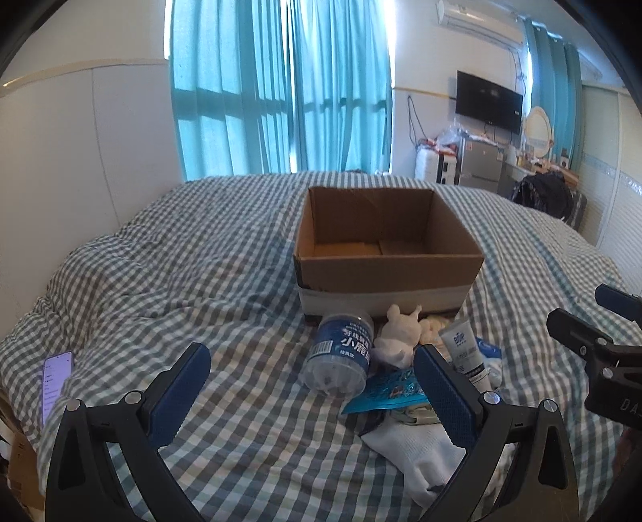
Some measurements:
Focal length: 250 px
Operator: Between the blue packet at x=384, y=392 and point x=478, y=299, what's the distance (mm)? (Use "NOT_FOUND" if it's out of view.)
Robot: 224 millimeters
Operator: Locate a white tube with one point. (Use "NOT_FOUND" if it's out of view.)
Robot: x=467, y=353
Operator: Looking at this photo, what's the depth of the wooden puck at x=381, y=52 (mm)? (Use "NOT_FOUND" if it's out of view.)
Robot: NOT_FOUND
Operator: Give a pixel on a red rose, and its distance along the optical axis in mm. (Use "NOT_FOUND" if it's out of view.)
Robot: NOT_FOUND
